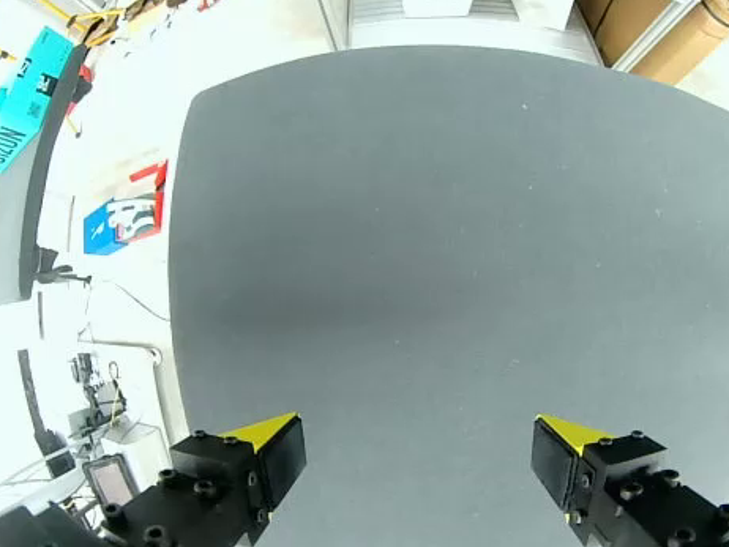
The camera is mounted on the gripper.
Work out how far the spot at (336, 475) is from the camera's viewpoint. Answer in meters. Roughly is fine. 0.31 metres
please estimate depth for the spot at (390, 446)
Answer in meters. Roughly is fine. 0.31 metres
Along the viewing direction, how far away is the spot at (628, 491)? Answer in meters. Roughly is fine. 0.04 metres
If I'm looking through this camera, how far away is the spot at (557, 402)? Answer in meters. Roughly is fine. 0.28 metres
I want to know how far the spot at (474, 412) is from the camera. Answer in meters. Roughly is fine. 0.30 metres
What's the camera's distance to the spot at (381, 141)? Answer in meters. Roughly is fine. 0.33 metres
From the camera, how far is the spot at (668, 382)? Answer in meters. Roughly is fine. 0.26 metres
